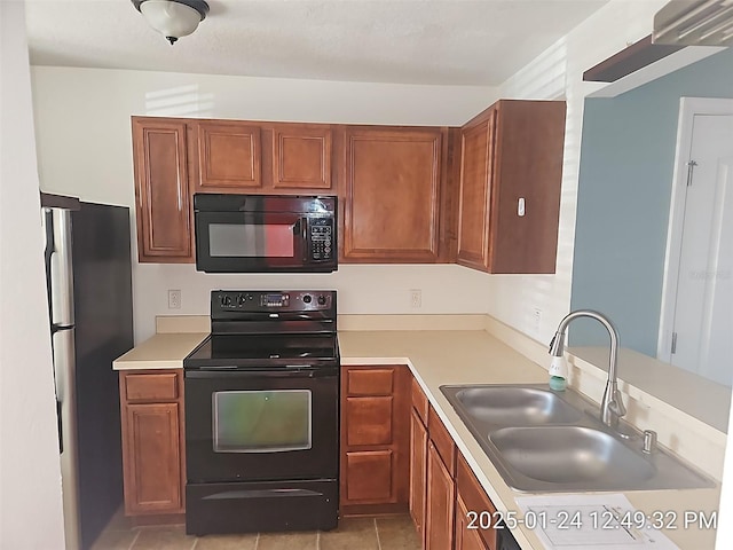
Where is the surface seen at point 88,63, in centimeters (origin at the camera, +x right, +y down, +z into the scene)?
(-146, -111, 250)

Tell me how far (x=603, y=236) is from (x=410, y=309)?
1288mm

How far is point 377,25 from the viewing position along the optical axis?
194cm

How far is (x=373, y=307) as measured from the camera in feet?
9.58

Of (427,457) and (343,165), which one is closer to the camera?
(427,457)

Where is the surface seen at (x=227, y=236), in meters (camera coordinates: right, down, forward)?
(-0.71, -0.20, 2.42)

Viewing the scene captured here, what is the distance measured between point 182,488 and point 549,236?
211cm

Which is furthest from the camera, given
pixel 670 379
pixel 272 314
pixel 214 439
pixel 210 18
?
pixel 272 314

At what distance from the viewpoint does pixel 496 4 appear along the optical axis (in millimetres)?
1729

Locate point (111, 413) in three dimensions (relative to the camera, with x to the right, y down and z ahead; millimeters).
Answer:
(-1259, 682, 2350)

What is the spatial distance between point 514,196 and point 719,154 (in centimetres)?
83

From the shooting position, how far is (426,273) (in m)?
2.95

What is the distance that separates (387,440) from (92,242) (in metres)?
1.71

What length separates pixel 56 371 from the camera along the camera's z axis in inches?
77.0

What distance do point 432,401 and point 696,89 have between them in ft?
5.40

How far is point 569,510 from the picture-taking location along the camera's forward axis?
108cm

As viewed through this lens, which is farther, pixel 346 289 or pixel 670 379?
pixel 346 289

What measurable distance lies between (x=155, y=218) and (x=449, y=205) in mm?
1551

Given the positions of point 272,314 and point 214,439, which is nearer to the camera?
point 214,439

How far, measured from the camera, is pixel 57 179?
264 cm

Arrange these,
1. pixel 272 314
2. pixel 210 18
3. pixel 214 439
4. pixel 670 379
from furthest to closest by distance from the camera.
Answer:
pixel 272 314 → pixel 214 439 → pixel 210 18 → pixel 670 379

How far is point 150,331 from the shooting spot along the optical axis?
2783 mm

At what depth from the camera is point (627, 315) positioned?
1.99m
